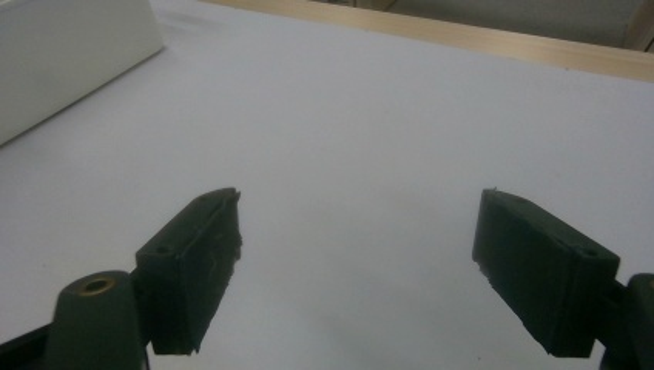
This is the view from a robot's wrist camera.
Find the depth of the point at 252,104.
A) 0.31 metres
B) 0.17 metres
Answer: A)
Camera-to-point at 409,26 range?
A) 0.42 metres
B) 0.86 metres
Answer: A)
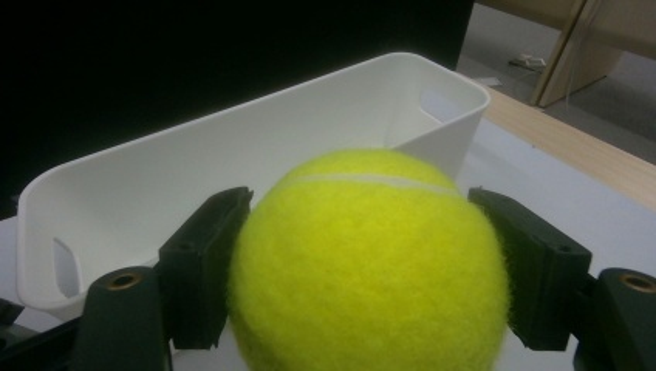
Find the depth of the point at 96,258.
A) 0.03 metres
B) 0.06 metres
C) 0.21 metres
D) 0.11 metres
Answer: C)
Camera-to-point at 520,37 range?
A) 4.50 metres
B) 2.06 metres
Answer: B)
